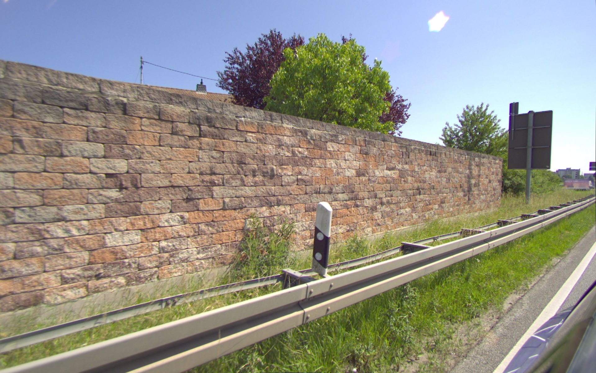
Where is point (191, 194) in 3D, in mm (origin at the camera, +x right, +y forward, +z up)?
(-1284, 3874, -142)

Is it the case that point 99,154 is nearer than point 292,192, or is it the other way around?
point 99,154

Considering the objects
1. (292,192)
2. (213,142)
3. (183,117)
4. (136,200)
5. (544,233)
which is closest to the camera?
(136,200)

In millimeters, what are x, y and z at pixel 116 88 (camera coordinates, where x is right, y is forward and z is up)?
(-1870, 3245, 953)

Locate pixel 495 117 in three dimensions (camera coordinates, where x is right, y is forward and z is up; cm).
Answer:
(1517, 2324, 475)

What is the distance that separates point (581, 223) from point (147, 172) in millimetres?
14208

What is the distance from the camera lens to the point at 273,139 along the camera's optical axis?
4.75 m

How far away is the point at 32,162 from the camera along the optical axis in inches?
111

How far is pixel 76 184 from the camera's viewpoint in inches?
120

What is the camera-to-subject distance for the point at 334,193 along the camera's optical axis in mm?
5811

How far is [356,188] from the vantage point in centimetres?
624

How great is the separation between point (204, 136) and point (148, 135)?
0.67 m

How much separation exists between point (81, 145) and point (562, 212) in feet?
40.1

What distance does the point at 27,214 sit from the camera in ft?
9.21

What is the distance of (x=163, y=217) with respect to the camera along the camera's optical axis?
3.65 metres

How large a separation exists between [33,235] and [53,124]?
100cm

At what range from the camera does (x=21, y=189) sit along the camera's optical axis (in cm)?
276

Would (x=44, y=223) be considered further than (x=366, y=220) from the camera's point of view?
No

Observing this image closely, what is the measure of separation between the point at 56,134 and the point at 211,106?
5.49 feet

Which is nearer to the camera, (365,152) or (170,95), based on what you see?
(170,95)

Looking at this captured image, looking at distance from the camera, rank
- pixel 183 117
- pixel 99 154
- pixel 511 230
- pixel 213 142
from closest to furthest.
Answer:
pixel 99 154 → pixel 183 117 → pixel 213 142 → pixel 511 230

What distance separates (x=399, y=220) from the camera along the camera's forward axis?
7.53 m

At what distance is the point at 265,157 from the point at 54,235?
105 inches
